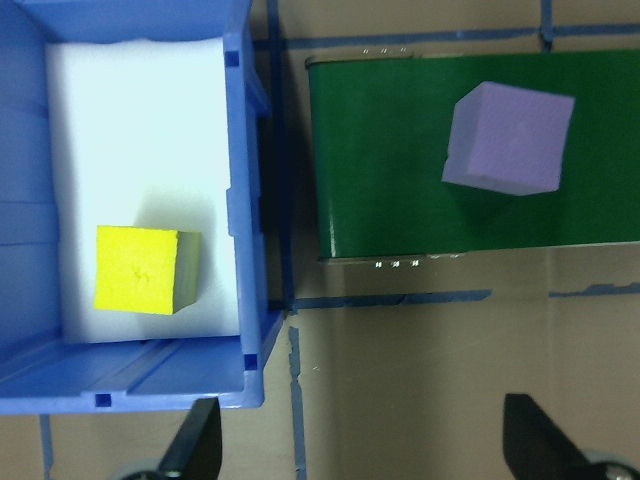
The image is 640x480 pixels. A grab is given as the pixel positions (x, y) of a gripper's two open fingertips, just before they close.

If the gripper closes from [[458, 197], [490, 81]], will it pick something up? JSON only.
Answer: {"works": true}

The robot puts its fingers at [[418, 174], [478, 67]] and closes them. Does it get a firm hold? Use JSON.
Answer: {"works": false, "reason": "slips"}

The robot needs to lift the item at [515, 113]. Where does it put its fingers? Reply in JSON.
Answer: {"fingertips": [[467, 198], [522, 88]]}

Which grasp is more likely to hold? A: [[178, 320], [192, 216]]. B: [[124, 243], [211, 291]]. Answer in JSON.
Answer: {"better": "A", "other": "finger_hits_object"}

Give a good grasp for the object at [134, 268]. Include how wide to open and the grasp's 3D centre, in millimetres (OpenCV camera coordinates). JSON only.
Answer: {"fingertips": [[140, 213], [149, 318]], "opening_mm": 85, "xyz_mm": [-144, 21, 372]}

